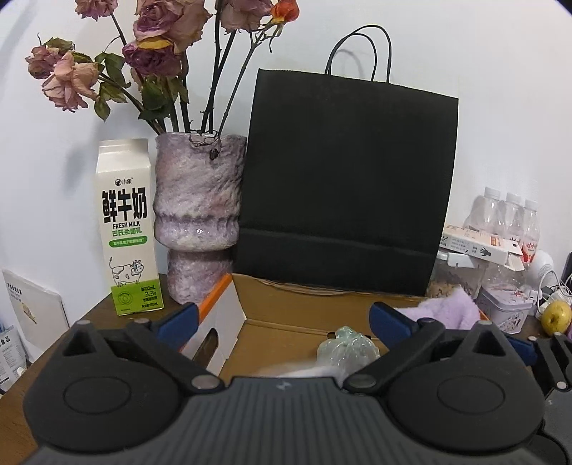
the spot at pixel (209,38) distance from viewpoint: 0.348 m
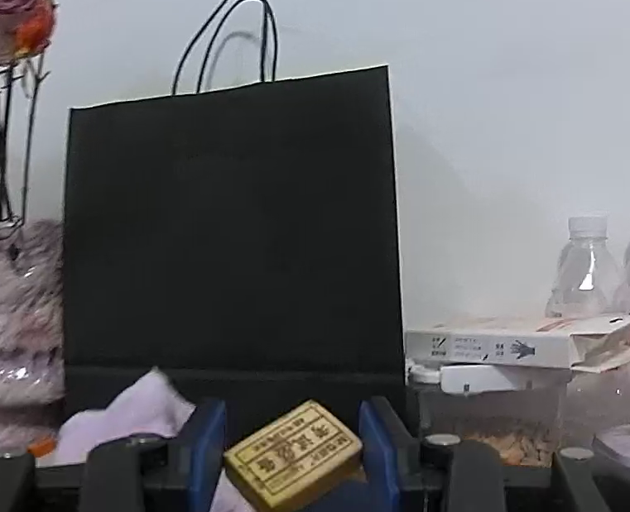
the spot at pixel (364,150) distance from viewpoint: 0.392 m
